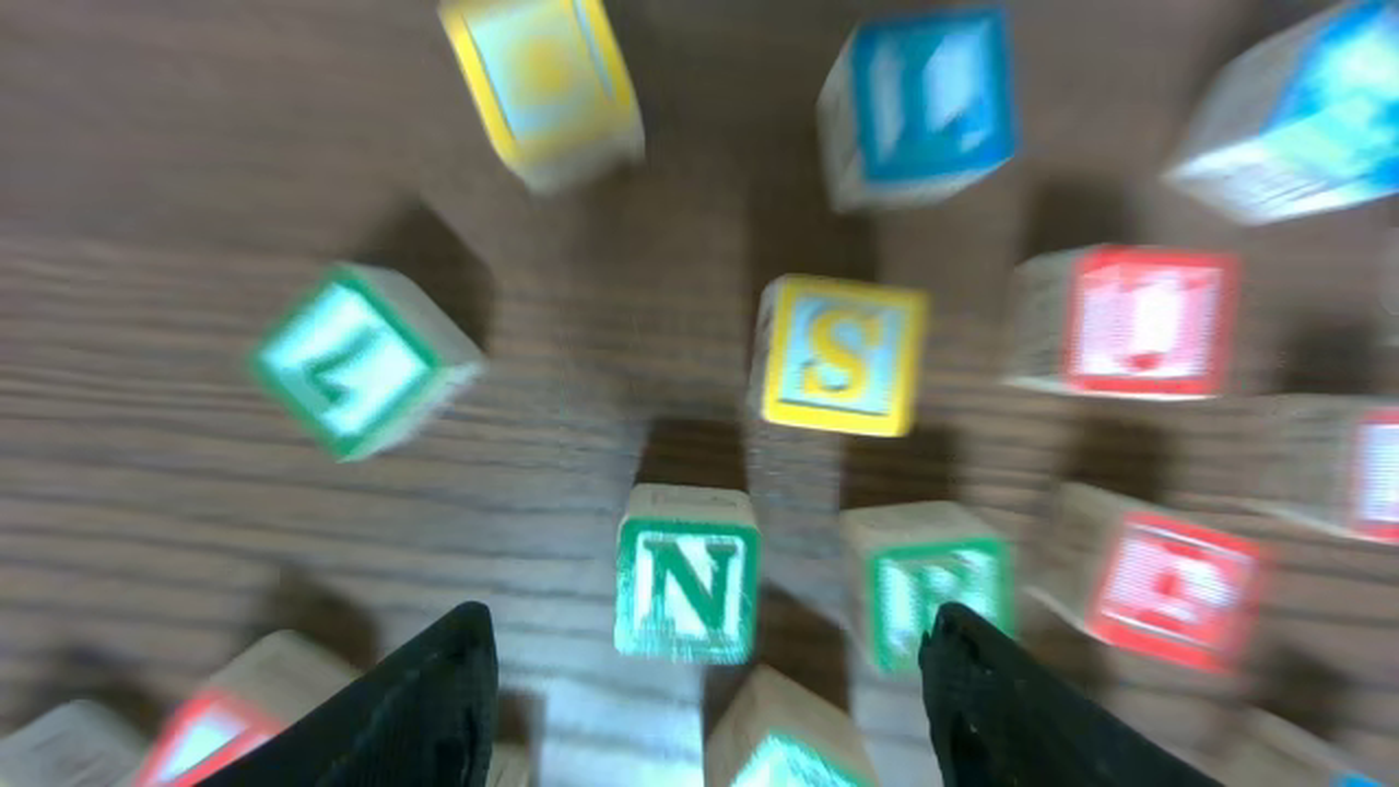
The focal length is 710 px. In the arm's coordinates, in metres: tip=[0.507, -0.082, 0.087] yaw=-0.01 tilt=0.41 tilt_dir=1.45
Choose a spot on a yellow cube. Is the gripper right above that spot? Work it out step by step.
Yellow cube: at (536, 44)
Spot straight below the gripper: (688, 544)
Offset right in the picture ≈ -0.031 m
Offset up in the picture ≈ 0.100 m
Picture right, in the arm's axes = (cos(yaw), sin(yaw)) = (cos(-0.01), sin(-0.01)) = (1.000, -0.010)
Picture up, in the arm's axes = (-sin(yaw), cos(yaw)) = (0.010, 1.000)
Move = offset right × picture right + offset up × picture up = -0.031 × (1.000, -0.010) + 0.100 × (0.010, 1.000) = (-0.030, 0.100) m
Goal = tip + move = (0.507, -0.082) + (-0.030, 0.100) = (0.477, 0.018) m
Distance to move = √((-0.030)² + 0.100²) = 0.104 m
Lined up (within 0.02 m)? 0.104 ≥ 0.02, so no
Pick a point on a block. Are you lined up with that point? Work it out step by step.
Block: at (838, 335)
Spot straight below the gripper: (688, 544)
Offset right in the picture ≈ 0.030 m
Offset up in the picture ≈ 0.044 m
Picture right, in the arm's axes = (cos(yaw), sin(yaw)) = (cos(-0.01), sin(-0.01)) = (1.000, -0.010)
Picture up, in the arm's axes = (-sin(yaw), cos(yaw)) = (0.010, 1.000)
Move = offset right × picture right + offset up × picture up = 0.030 × (1.000, -0.010) + 0.044 × (0.010, 1.000) = (0.030, 0.044) m
Goal = tip + move = (0.507, -0.082) + (0.030, 0.044) = (0.537, -0.038) m
Distance to move = √(0.030² + 0.044²) = 0.053 m
Lined up (within 0.02 m)? 0.053 ≥ 0.02, so no
